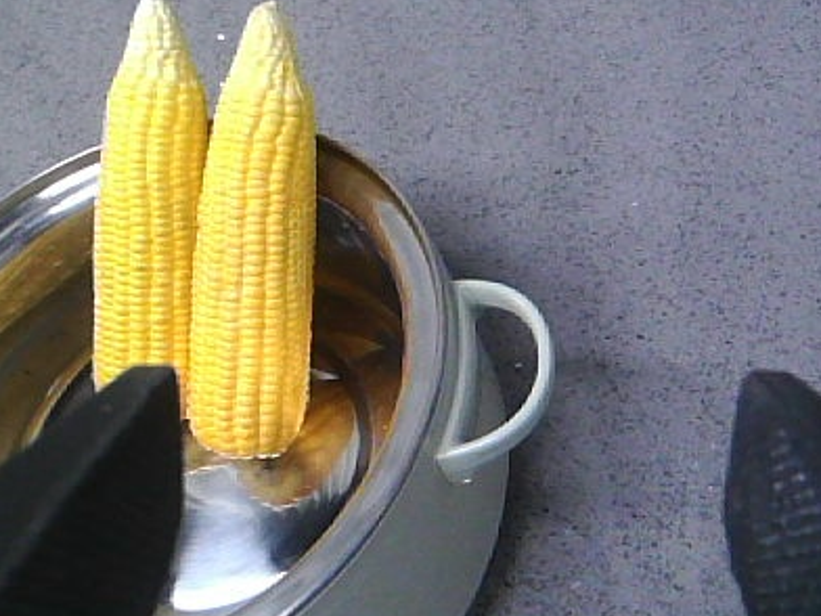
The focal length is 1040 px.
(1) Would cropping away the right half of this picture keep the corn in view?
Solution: Yes
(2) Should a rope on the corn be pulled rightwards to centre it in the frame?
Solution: Yes
